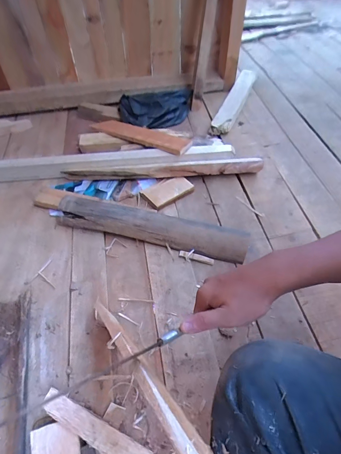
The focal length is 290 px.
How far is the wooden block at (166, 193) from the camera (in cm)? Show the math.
Endpoints: (147, 202), (188, 180)
Physical size ≈ 11.5 cm
Size in the image = sqrt((188 - 147)^2 + (202 - 180)^2) = 47 px
Depth = focal length * physical size / size in the image = 290 * 11.5 / 47 = 71.0 cm
